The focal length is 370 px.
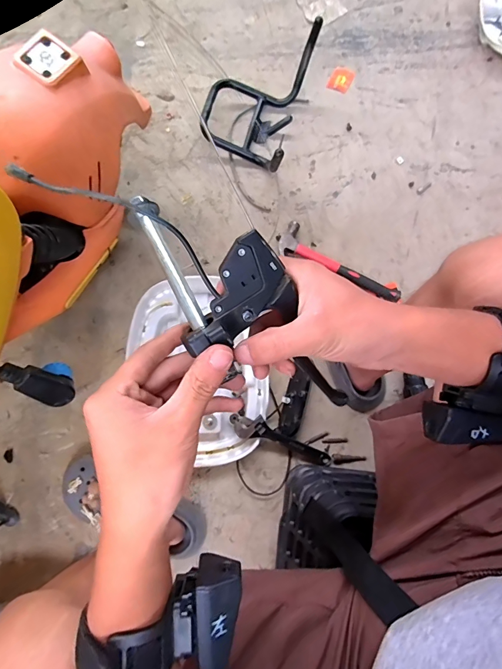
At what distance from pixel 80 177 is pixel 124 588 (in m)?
0.49

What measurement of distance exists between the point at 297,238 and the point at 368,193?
20.3 centimetres

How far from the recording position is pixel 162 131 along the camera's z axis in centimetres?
87.4

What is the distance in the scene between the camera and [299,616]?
1.199ft

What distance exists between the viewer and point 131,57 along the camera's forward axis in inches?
36.08

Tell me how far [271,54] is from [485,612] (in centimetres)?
112.9

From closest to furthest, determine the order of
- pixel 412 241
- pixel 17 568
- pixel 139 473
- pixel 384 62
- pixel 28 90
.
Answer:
pixel 139 473, pixel 28 90, pixel 17 568, pixel 412 241, pixel 384 62

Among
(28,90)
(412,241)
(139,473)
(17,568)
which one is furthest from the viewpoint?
(412,241)

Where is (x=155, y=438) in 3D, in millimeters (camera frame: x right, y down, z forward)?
(-56, 61, 216)

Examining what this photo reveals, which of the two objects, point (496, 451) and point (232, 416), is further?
point (232, 416)

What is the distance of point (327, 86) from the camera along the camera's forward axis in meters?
0.91

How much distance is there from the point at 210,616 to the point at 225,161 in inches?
33.36

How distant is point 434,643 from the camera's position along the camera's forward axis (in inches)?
9.75

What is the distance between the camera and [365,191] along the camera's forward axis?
84.0 cm

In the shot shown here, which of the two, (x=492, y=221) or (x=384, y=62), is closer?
(x=492, y=221)

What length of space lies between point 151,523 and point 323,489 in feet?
1.30

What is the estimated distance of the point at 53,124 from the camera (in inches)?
17.53

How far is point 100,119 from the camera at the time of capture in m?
0.48

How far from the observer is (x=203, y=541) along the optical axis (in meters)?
0.66

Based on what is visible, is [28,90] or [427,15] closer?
[28,90]

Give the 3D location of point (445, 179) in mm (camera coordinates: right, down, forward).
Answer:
(449, -358, 850)

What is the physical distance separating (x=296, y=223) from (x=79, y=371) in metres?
0.55

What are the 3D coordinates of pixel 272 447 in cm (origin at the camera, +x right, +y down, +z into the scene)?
(4.1, 21.6, 70.7)
